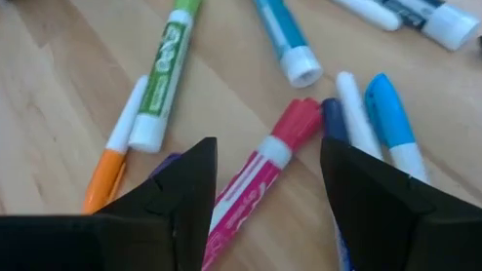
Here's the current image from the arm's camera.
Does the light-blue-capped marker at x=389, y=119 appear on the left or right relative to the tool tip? right
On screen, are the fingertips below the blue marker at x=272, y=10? yes
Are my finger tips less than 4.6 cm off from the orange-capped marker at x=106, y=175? no
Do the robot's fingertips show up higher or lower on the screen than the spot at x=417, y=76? lower
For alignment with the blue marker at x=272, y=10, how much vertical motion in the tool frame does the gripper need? up by 4.1 cm
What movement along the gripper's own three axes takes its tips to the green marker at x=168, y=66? left by 5.5 cm; up by 0.9 cm; forward by 8.8 cm
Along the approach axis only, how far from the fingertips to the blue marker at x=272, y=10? 9.7 cm
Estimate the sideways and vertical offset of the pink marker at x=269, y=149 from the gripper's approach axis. right by 0.3 cm; down by 2.0 cm
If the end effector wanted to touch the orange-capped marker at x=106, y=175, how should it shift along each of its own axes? left by 8.8 cm; down by 4.7 cm; forward by 5.6 cm
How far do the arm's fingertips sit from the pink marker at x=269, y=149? 4.5 cm
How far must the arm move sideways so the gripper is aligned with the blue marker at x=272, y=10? right by 0.7 cm
